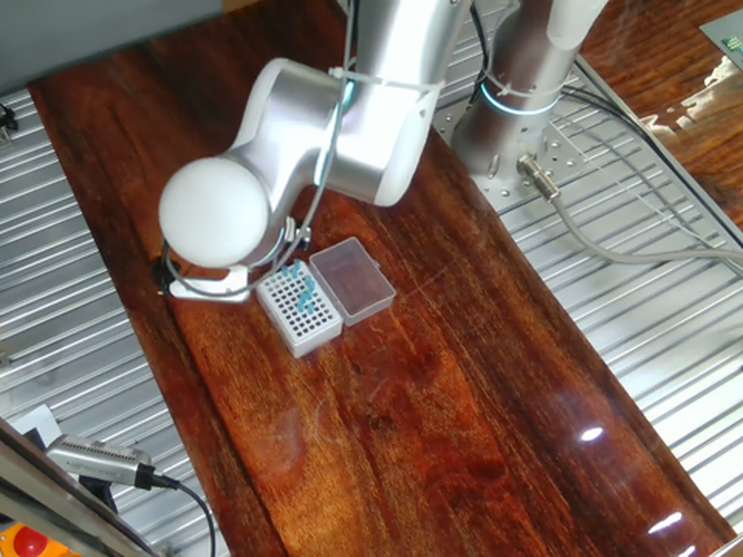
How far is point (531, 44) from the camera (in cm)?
97.0
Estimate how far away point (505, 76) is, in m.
1.038
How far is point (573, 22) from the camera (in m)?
0.915
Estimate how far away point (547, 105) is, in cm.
107.6
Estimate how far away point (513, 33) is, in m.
0.985
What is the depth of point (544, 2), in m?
0.900
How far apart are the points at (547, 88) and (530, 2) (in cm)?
15.2
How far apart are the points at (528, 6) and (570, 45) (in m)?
0.086
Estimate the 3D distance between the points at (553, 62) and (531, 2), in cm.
10.3
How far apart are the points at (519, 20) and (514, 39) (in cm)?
2.8
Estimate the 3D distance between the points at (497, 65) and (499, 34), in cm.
4.3
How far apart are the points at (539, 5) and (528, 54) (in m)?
0.085
